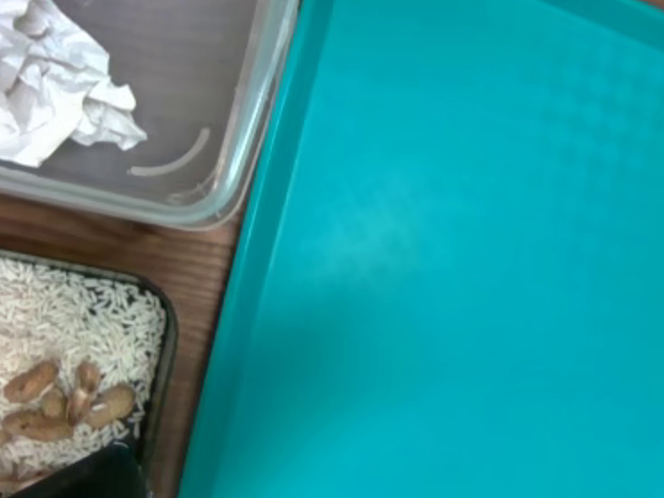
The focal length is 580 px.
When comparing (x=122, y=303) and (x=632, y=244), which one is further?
(x=632, y=244)

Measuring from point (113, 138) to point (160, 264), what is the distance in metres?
0.060

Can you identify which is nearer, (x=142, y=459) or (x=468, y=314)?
(x=142, y=459)

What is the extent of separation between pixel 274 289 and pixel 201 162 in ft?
0.225

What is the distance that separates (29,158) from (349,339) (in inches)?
6.18

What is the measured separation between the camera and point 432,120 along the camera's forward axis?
0.994 feet

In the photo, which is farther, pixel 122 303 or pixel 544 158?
pixel 544 158

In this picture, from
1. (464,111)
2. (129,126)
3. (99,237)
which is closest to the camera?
(129,126)

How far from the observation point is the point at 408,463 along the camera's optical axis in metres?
0.302

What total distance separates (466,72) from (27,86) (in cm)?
19.8

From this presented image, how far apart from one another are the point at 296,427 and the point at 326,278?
0.249 feet

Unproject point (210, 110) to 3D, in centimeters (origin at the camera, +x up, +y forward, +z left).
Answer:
(6.4, 28.5, 5.5)

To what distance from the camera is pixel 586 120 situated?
315mm

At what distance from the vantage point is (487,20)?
1.005ft

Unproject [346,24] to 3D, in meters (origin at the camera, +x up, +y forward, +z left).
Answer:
(0.112, 0.296, -0.008)

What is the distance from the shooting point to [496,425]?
0.308 metres

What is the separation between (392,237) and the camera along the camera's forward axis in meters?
0.300

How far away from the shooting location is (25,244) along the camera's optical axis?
28.1 centimetres

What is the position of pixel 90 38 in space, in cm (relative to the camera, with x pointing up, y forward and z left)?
(8.7, 26.1, 9.8)

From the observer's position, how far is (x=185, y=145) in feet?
0.930

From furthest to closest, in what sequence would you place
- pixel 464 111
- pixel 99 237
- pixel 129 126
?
pixel 464 111, pixel 99 237, pixel 129 126

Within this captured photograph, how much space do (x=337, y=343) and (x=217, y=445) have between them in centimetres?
7.5

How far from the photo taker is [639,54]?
31.8 cm
